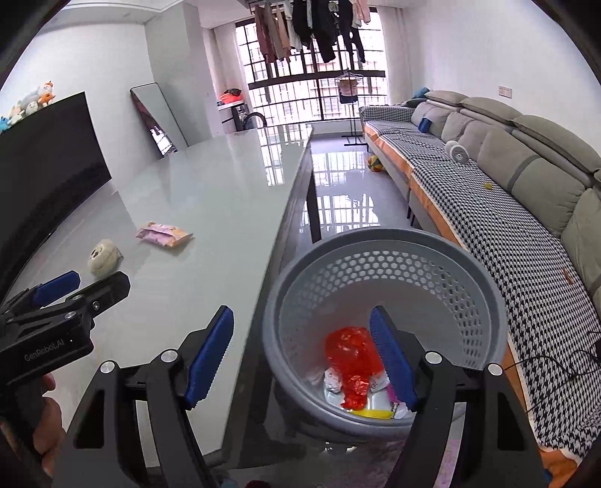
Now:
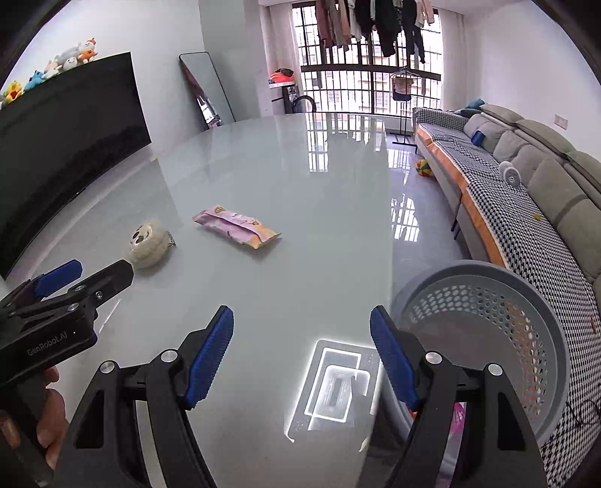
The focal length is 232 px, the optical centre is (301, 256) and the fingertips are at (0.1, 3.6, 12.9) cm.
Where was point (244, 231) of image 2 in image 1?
[165, 236]
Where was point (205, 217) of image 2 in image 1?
[142, 232]
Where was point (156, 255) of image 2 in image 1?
[108, 265]
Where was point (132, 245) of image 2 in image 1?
[91, 260]
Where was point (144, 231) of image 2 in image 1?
[98, 248]
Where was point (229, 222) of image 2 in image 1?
[156, 231]
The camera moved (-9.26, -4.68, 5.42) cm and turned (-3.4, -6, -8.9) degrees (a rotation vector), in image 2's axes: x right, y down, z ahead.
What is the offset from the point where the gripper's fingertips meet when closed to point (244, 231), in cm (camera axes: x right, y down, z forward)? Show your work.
In image 1: (165, 236)
Lens distortion: too large to triangulate
Depth ≈ 25.6 cm
Right of the camera ≈ -6.5 cm
Down from the camera ≈ -2.9 cm
From the fingertips = (right, down, depth) - fingertips = (-6.5, -2.9, 25.6) - (0.1, 3.6, 12.9) = (-6.6, -6.5, 12.7) cm
Would closing now pinch that exact spot? no
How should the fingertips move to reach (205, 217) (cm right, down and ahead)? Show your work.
In image 1: (142, 232)
Lens distortion: too large to triangulate
Depth ≈ 28.9 cm
Right of the camera ≈ -12.9 cm
Down from the camera ≈ -5.2 cm
From the fingertips = (right, down, depth) - fingertips = (-12.9, -5.2, 28.9) - (0.1, 3.6, 12.9) = (-13.0, -8.8, 16.0) cm
Would closing now pinch that exact spot? no
